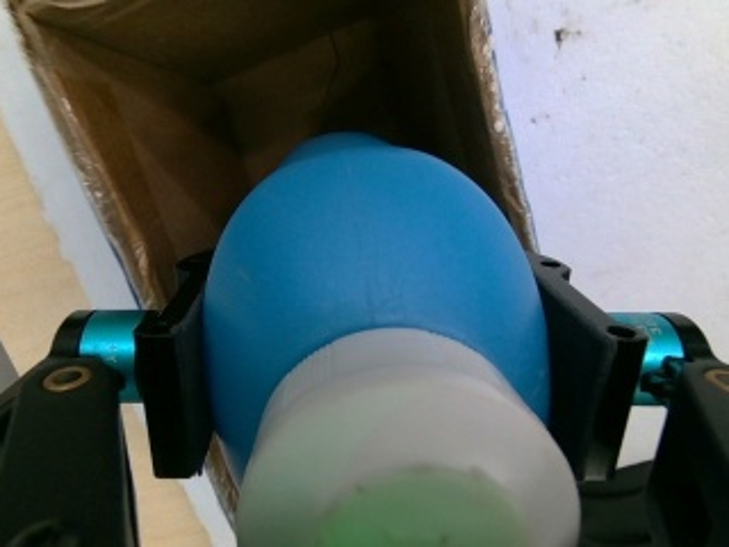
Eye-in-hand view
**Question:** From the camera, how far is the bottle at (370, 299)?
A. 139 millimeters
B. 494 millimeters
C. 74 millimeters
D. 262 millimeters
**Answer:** C

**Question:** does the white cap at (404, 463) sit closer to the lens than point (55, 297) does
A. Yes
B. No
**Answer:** A

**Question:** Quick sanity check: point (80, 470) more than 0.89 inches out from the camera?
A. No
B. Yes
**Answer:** B

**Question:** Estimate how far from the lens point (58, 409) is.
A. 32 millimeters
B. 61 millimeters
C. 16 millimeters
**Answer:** B

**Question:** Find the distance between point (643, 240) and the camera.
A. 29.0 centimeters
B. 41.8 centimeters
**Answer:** A

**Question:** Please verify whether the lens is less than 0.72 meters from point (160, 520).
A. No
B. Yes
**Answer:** B

